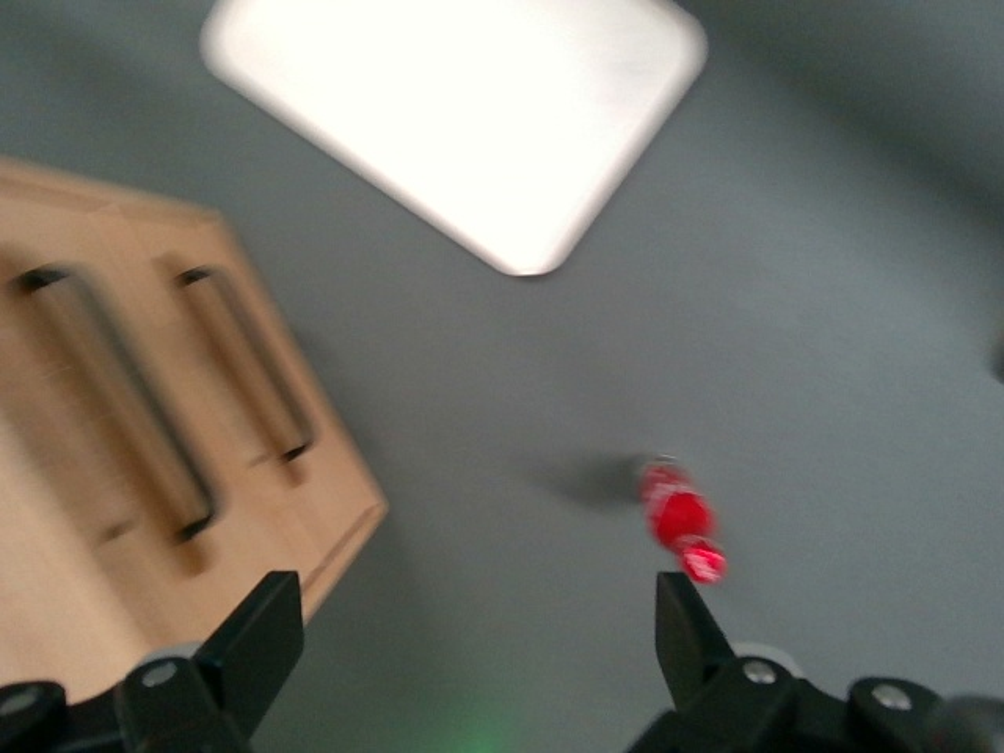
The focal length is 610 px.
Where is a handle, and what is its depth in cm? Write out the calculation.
Pixel: (85, 328)
Edge pixels: (44, 267), (208, 524)
Apparent size = √((208 - 44)² + (524 - 267)²) = 305 px
Physical size ≈ 16.6 cm
Depth = focal length × physical size / apparent size = 610 × 16.6 / 305 = 33.2 cm
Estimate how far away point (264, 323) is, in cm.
57.5
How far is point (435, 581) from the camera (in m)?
0.64
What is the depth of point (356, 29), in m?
0.55
